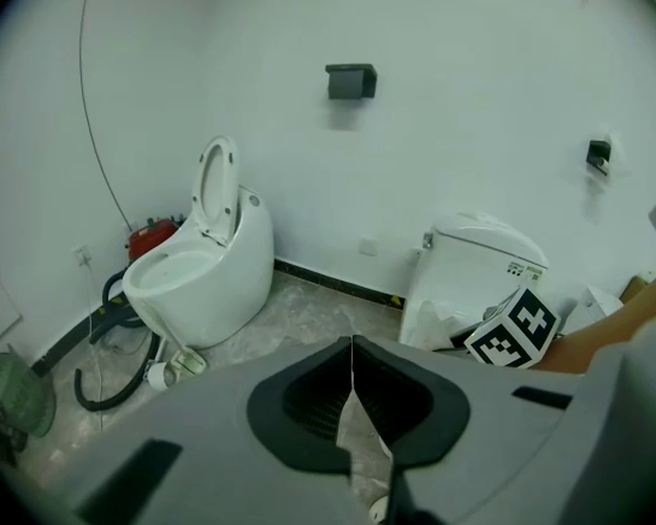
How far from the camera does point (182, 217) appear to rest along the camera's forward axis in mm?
975

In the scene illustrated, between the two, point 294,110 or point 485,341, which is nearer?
point 485,341

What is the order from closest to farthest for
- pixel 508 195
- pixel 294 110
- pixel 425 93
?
pixel 425 93 < pixel 508 195 < pixel 294 110

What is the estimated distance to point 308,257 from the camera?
107.0 cm

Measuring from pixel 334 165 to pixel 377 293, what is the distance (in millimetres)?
705

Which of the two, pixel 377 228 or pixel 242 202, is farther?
pixel 377 228

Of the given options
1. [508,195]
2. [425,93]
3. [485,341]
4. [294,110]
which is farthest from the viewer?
[294,110]

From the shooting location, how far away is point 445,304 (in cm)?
47.6

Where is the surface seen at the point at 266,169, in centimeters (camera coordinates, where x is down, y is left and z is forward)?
(-49.4, 33.7, 88.4)

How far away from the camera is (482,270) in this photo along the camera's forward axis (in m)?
0.408

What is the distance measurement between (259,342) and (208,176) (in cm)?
77.4

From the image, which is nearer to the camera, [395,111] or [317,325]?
[395,111]

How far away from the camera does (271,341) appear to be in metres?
0.808

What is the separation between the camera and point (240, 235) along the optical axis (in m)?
0.631

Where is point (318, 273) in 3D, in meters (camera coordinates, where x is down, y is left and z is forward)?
(0.070, 0.058, 1.096)

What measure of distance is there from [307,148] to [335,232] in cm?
43.1

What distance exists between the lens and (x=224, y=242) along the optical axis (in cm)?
63.9

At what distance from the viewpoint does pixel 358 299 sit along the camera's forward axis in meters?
1.052

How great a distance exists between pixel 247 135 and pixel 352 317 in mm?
1140

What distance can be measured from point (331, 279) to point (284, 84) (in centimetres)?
105.3

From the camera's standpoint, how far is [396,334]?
2.838ft

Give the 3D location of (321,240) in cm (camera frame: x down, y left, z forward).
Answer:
(-11.9, 3.3, 97.1)

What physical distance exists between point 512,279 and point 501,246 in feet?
0.363
